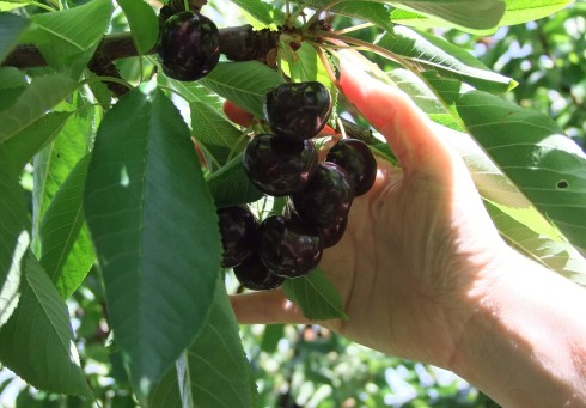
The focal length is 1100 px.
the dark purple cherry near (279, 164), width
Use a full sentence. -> Side to side, the width of the dark purple cherry near (279, 164) is about 1.0 in.
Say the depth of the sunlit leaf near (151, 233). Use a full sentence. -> Judging by eye, the sunlit leaf near (151, 233) is 12.6 in from the camera.
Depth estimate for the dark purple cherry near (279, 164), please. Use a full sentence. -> In camera coordinates, the dark purple cherry near (279, 164) has a depth of 15.5 in.
